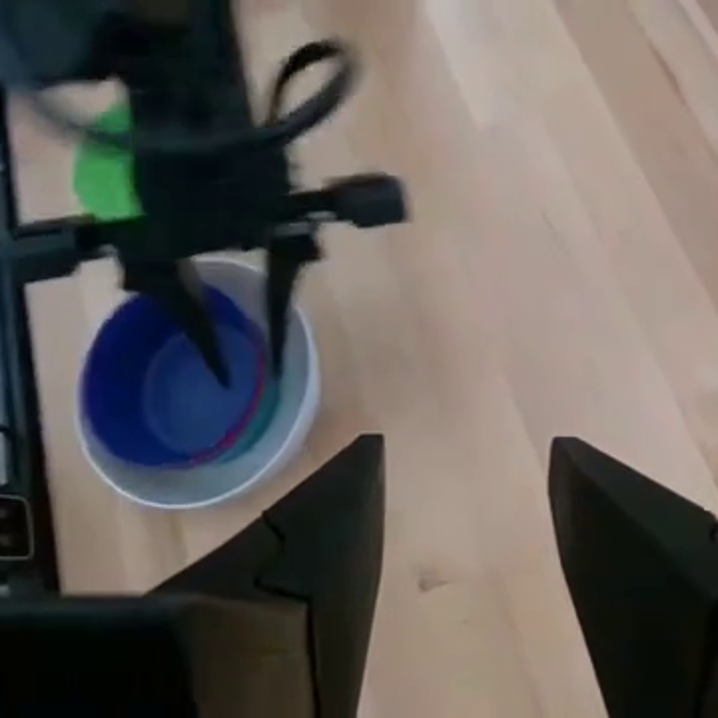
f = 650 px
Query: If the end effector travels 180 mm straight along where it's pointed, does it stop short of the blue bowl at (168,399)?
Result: Yes.
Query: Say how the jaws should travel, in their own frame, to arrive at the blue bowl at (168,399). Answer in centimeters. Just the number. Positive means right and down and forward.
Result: -18.4, 12.7, 31.4
